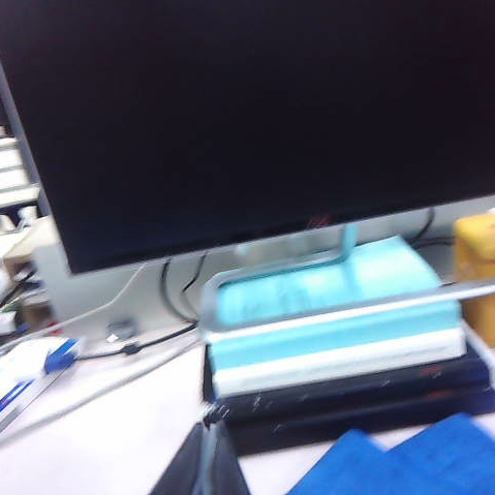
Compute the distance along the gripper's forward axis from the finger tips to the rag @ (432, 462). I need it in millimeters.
I'd say 198 mm.
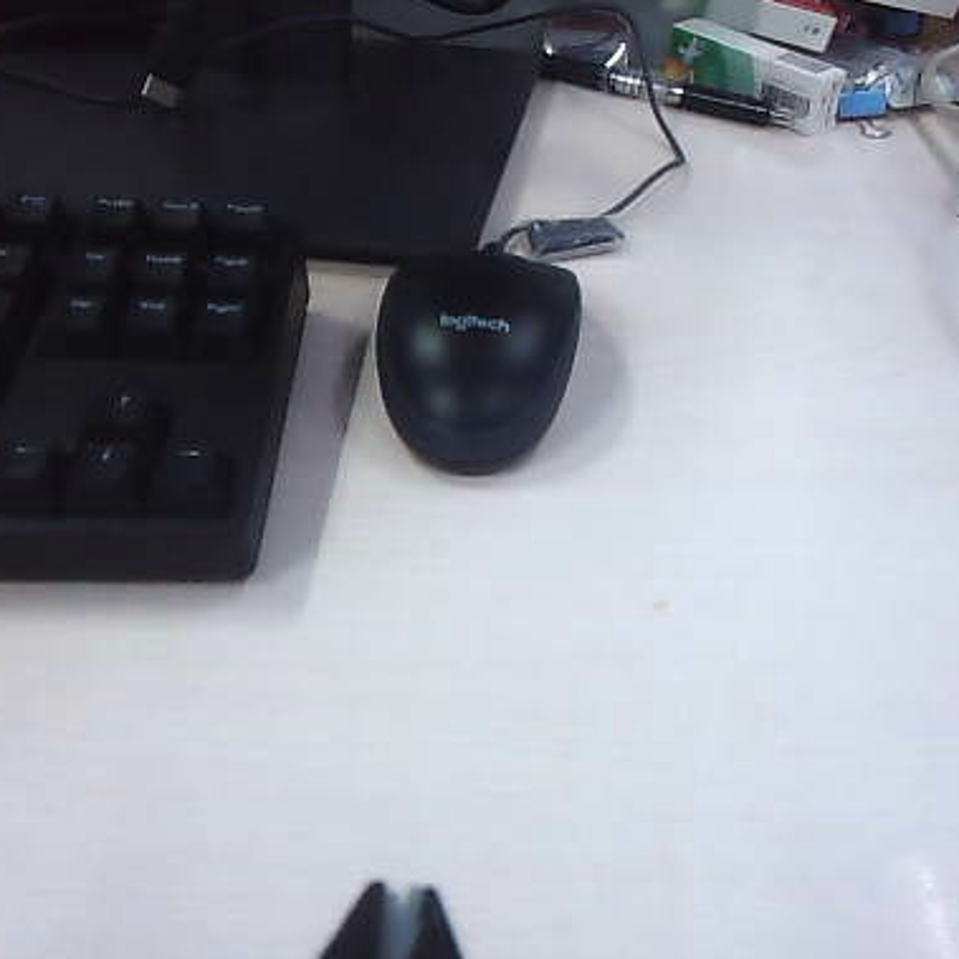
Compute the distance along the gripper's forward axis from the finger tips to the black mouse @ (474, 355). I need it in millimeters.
I'd say 232 mm.
